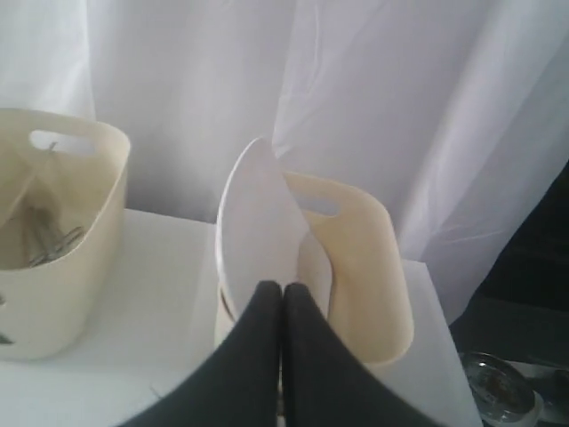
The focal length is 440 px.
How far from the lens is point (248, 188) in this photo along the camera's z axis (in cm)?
47.2

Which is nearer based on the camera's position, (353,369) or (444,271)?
(353,369)

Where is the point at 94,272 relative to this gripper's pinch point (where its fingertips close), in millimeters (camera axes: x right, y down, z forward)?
(-196, 48, 338)

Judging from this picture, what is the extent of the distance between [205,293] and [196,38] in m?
0.333

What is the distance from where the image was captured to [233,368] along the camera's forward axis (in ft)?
0.245

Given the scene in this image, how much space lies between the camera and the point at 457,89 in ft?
1.936

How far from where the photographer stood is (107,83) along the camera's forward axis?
0.583m

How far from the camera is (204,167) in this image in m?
0.663

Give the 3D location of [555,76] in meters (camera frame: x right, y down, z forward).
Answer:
(0.341, -0.150, 0.556)

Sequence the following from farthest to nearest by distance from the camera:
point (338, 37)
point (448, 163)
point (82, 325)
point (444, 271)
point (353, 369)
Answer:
point (444, 271), point (448, 163), point (338, 37), point (82, 325), point (353, 369)

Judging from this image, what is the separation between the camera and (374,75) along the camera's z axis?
57.9cm

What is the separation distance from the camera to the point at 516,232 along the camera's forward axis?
0.745 m

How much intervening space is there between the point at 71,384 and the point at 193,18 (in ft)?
1.414

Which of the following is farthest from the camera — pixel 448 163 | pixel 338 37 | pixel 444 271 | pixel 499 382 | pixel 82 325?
pixel 499 382

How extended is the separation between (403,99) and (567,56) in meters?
0.197

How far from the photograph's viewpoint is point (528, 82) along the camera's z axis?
561 mm

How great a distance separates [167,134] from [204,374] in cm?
58.8

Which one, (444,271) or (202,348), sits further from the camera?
(444,271)

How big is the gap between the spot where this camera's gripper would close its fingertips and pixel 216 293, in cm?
50.5

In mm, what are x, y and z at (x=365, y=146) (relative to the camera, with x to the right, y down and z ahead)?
(120, -72, 645)

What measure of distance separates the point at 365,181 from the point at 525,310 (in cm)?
185.9

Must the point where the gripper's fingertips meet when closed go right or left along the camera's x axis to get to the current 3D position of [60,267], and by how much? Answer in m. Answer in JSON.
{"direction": "left", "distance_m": 0.193}

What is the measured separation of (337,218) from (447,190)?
0.612 ft

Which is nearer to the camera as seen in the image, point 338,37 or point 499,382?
point 338,37

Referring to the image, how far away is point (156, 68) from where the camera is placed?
0.569m

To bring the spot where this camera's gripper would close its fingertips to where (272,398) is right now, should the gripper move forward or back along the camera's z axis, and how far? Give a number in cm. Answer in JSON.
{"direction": "back", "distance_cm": 5.4}

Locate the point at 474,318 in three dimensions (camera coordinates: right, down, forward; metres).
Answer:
(0.866, 0.559, 2.014)
